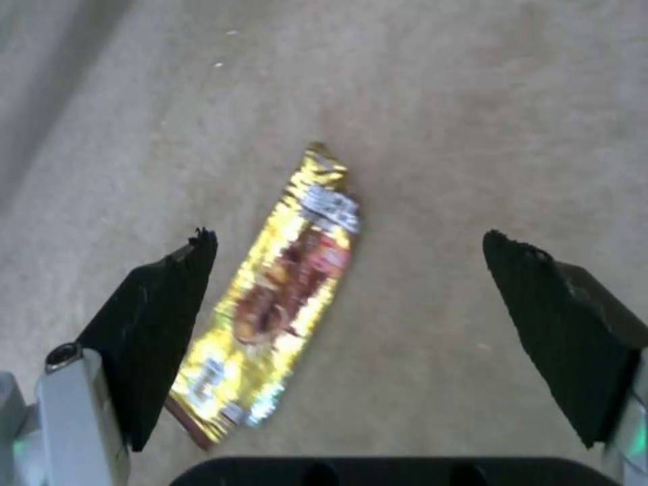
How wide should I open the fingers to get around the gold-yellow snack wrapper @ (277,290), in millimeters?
76 mm
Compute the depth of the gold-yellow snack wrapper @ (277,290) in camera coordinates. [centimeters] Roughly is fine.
26 cm
